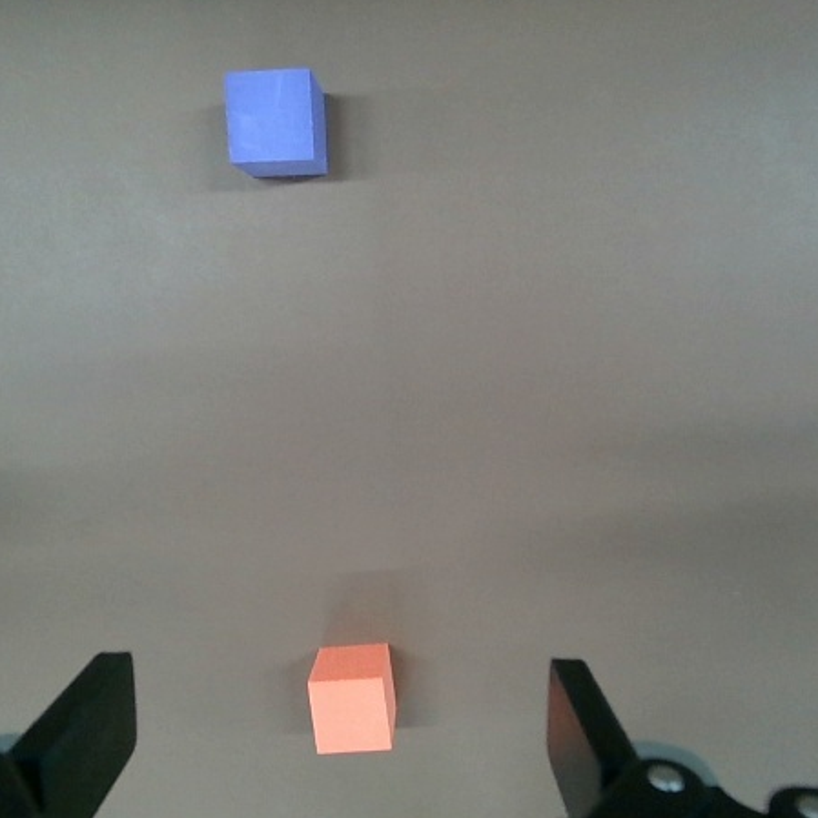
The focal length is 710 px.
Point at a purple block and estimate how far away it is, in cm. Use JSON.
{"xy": [274, 119], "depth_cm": 48.0}
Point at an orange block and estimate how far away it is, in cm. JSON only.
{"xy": [350, 700], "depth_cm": 55.5}
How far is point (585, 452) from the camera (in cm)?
57.0
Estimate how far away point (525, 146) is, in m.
0.531
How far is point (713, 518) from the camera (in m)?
0.574
